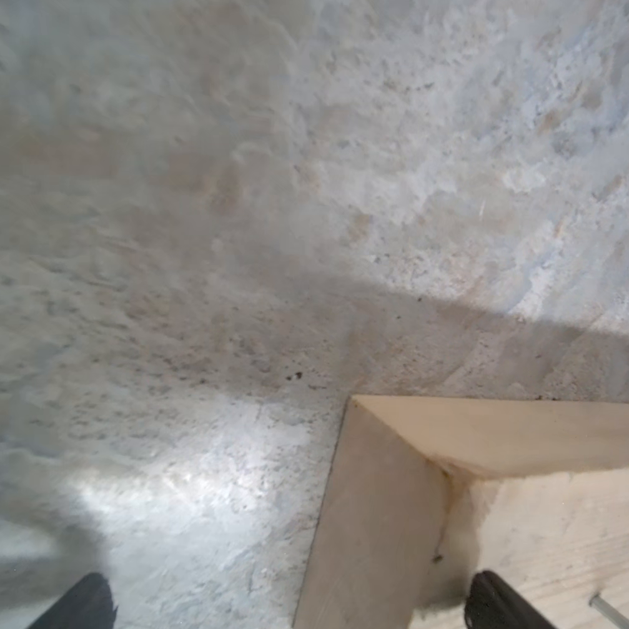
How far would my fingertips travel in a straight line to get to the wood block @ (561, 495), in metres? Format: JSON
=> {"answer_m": 0.066}
